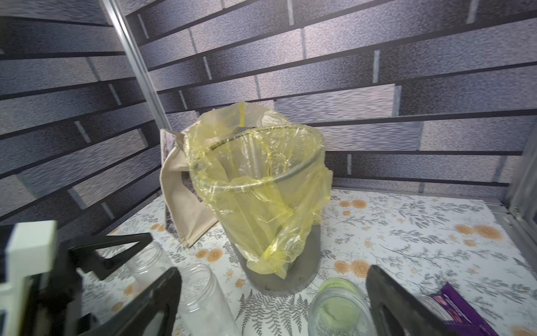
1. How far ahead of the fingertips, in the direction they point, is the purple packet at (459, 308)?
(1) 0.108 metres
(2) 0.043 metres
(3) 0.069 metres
(1) 0.108 metres
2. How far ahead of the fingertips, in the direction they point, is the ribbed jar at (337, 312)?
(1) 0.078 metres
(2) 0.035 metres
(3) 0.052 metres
(1) 0.078 metres
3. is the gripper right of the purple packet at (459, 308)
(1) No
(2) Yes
(1) No
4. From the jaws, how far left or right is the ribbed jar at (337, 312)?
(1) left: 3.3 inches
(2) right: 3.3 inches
(2) right: 3.3 inches
